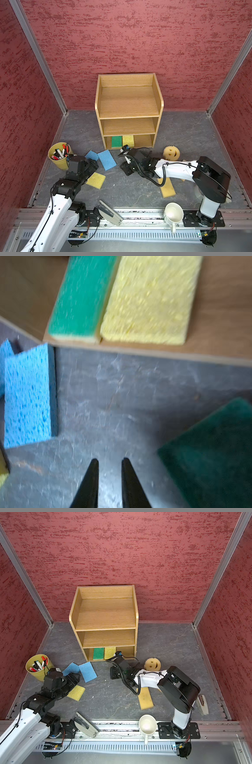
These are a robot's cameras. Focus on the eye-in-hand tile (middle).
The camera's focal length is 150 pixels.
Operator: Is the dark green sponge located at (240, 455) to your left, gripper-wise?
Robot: No
